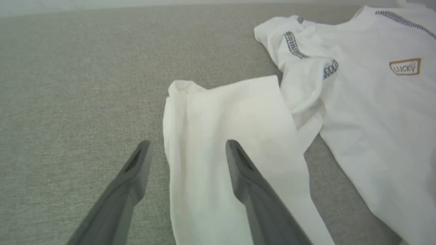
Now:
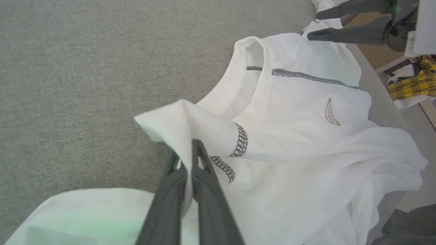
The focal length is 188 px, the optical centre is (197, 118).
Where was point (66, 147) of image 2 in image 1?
[142, 116]
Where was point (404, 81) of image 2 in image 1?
out of view
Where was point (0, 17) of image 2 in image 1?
[113, 41]
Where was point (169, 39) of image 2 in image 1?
[226, 48]
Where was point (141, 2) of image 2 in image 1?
[206, 26]
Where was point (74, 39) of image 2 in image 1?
[156, 51]
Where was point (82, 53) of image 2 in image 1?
[160, 59]
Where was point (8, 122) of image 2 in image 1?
[109, 98]
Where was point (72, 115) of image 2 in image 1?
[149, 96]
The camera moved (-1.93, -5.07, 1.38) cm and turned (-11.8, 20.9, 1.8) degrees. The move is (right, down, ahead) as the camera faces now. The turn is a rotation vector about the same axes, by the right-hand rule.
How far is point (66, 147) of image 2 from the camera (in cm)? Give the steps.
Match in image 1: (142, 116)
Lens distortion: small
Without the rotation = (142, 116) rotated by (11.8, -20.9, -1.8) degrees = (50, 75)
Shift in y = 75 - 147 = -72 px
Pixels from centre = 75 - 118 = -43 px
Depth = (focal length * move down - pixels from centre * move ahead) / shift = (188 * (-5.07) - (-43) * 1.38) / (-72) = (-953.16 - (-59.34)) / (-72) = -893.82 / (-72) = 12.4 cm
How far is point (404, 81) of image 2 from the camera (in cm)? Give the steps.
Match in image 1: out of view, so can't triangulate
Depth by eye: about 109.9 cm
